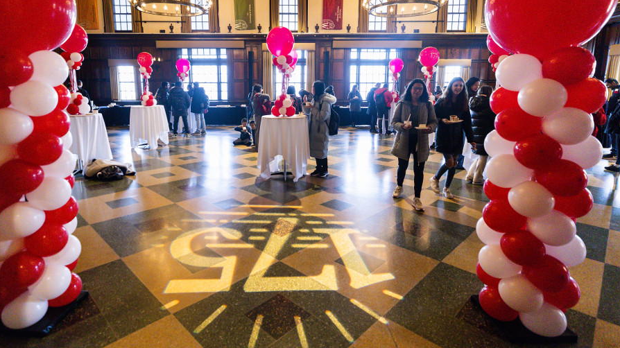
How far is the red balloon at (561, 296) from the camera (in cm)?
154.6
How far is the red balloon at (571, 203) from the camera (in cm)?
150.1
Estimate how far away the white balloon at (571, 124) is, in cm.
140.7
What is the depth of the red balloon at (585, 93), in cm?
145.6
